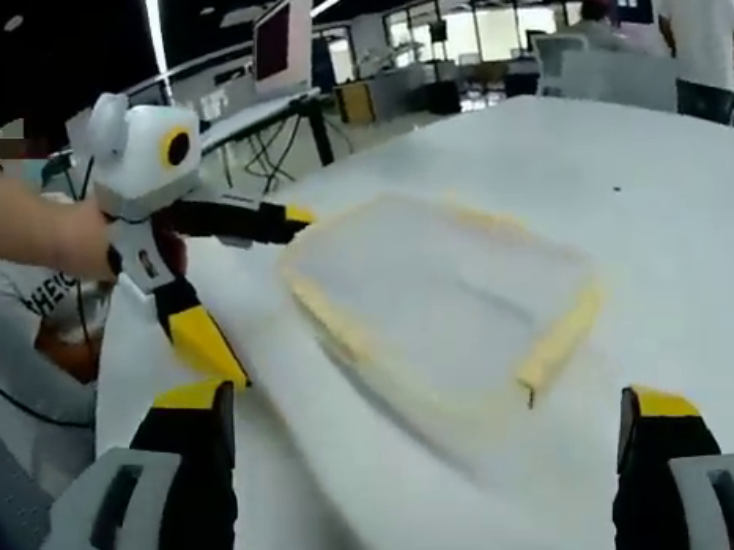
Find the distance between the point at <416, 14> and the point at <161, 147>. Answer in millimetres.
6234 mm
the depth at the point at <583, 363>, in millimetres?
164 mm
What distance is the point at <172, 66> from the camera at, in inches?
169.8 in
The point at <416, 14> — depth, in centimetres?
448.3 cm
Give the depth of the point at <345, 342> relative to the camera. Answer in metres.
0.142 m
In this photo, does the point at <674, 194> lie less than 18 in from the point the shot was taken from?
yes
